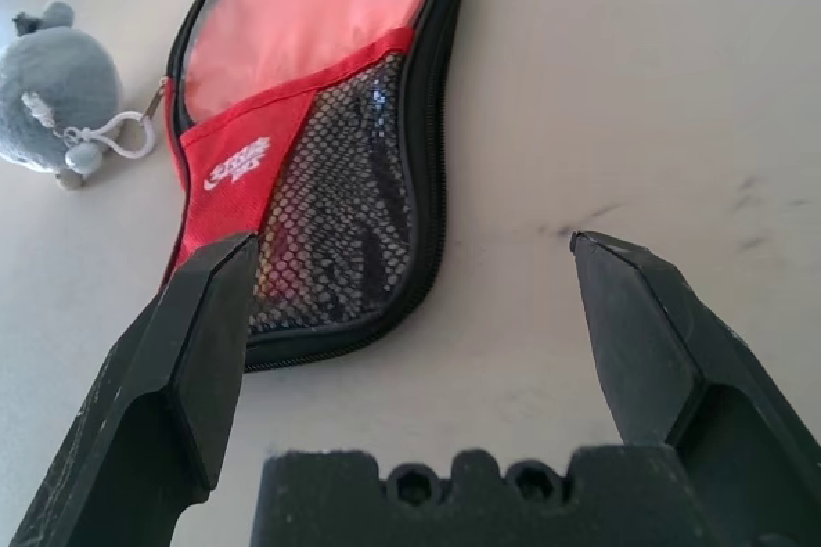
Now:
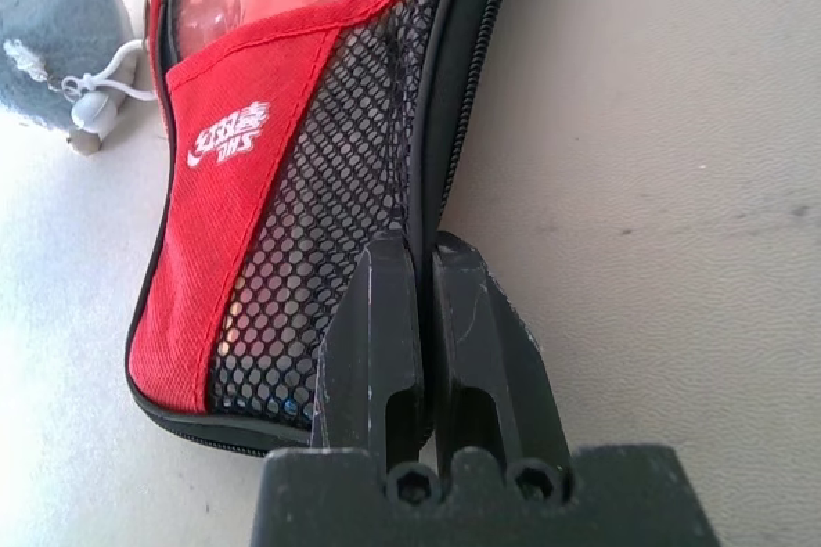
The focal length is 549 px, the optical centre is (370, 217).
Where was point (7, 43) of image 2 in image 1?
[25, 95]
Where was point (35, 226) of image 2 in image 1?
[8, 249]
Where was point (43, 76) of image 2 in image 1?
[51, 124]
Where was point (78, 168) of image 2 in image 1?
[61, 200]
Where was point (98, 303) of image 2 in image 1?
[71, 309]
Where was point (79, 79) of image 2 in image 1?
[79, 131]
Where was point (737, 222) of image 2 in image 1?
[514, 243]
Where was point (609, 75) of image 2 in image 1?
[458, 158]
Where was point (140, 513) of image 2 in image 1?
hidden
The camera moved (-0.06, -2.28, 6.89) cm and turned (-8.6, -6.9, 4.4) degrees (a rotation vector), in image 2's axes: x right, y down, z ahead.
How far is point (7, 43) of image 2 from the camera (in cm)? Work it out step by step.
In image 1: (25, 95)
Lens distortion: small
With the camera's turn undone = (25, 95) rotated by (8.6, 6.9, -4.4) degrees = (89, 41)
Disparity in x = 89 - 7 = 82 px
Pixels from centre = 89 - 370 = -281 px
Depth = (focal length * move right - pixels from centre * move ahead) / disparity = (549 * (-0.06) - (-281) * 6.89) / 82 = (-32.94 - (-1936.09)) / 82 = 1903.15 / 82 = 23.2 cm
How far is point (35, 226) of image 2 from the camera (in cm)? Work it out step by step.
In image 1: (8, 249)
Lens distortion: small
With the camera's turn undone = (8, 249) rotated by (8.6, 6.9, -4.4) degrees = (97, 190)
Disparity in x = 97 - 35 = 62 px
Pixels from centre = 97 - 370 = -273 px
Depth = (focal length * move right - pixels from centre * move ahead) / disparity = (549 * (-0.06) - (-273) * 6.89) / 62 = (-32.94 - (-1880.97)) / 62 = 1848.03 / 62 = 29.8 cm
